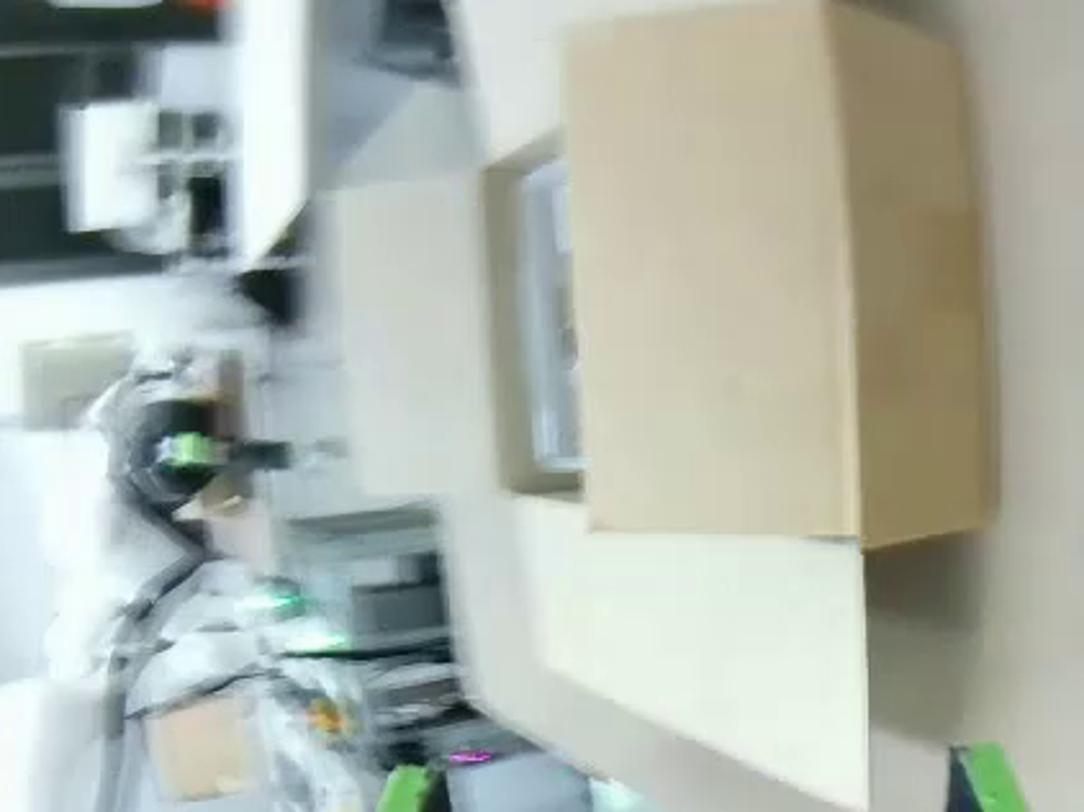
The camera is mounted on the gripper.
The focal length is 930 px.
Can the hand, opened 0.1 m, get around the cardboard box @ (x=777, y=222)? no
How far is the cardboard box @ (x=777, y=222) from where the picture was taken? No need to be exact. About 0.38 m.
